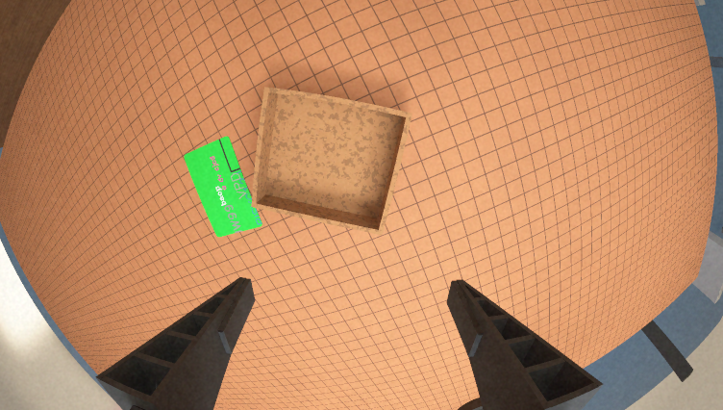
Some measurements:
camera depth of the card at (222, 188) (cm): 23.0
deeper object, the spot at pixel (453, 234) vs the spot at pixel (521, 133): spot at pixel (453, 234)
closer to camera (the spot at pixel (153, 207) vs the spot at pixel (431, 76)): spot at pixel (431, 76)
